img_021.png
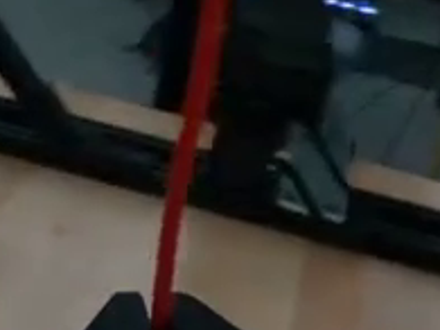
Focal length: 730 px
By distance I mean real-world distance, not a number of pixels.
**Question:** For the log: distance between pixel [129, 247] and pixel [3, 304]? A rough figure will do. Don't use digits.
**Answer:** eleven centimetres

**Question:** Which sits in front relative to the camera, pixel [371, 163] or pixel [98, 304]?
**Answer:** pixel [98, 304]

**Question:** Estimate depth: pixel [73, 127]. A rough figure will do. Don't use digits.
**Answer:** fifty-eight centimetres

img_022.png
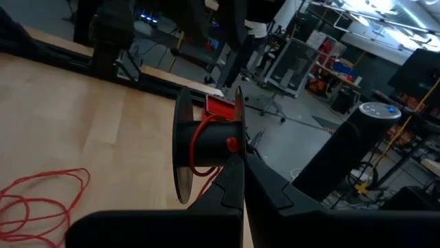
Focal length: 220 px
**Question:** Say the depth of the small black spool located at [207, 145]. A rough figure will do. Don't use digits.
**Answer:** twelve centimetres

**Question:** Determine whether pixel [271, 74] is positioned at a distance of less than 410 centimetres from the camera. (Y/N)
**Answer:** Y

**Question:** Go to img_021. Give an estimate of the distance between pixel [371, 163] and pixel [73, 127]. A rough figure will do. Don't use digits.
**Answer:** twenty-nine centimetres

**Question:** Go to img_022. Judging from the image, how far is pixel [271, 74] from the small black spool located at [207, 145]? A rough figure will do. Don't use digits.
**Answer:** three hundred centimetres

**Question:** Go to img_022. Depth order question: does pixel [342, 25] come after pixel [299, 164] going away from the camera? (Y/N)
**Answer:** Y

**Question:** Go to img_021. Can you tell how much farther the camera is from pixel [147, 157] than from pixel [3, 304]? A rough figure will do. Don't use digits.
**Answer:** eighteen centimetres

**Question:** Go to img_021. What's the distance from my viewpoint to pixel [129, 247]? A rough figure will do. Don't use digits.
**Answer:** fifty centimetres

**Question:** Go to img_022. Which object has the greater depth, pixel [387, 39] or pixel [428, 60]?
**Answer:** pixel [387, 39]

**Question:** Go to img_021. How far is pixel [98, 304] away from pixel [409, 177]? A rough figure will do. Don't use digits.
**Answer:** thirty-seven centimetres

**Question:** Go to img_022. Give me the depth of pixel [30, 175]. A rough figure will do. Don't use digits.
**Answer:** twenty-eight centimetres

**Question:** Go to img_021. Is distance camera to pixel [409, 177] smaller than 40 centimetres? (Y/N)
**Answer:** N

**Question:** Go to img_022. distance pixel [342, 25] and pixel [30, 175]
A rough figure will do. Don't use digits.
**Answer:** five hundred seventy-three centimetres

